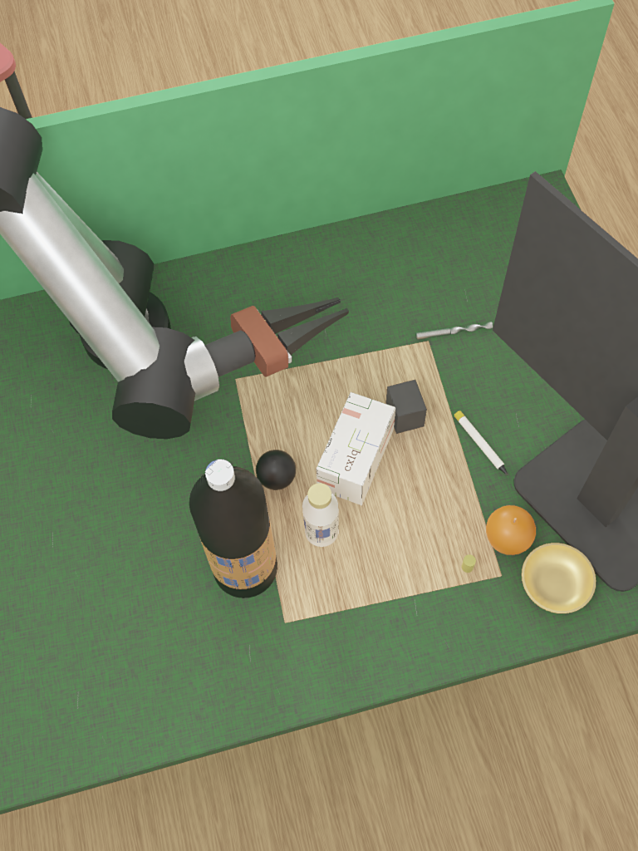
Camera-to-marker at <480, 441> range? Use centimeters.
142
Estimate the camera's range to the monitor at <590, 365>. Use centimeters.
120
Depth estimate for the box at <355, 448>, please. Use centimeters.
135
